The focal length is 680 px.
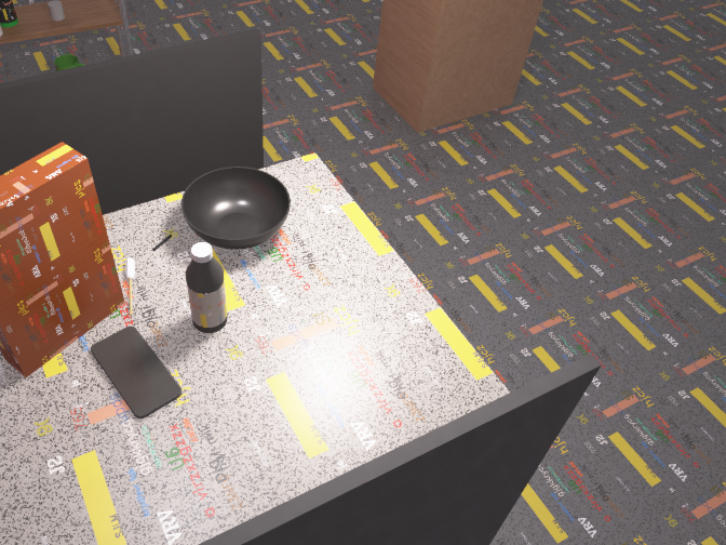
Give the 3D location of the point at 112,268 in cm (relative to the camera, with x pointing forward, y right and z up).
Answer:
(104.4, -39.3, 0.6)

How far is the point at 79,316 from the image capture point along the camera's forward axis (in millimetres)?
1034

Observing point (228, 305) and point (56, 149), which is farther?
point (228, 305)

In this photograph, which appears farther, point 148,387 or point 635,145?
point 635,145

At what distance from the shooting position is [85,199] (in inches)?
36.36

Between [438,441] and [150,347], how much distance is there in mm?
503

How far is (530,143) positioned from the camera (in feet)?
8.620

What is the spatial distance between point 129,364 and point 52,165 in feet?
1.069

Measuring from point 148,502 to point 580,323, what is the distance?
58.47 inches

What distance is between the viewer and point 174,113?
1.525 metres

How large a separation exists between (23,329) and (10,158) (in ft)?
1.979

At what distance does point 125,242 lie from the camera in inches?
47.52

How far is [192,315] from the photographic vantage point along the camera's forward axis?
107.4 cm

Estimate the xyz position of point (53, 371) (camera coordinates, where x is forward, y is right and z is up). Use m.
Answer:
(1.015, -0.475, -0.152)

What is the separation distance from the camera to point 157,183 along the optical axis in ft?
5.366

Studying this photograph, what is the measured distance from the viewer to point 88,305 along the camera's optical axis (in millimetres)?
1038
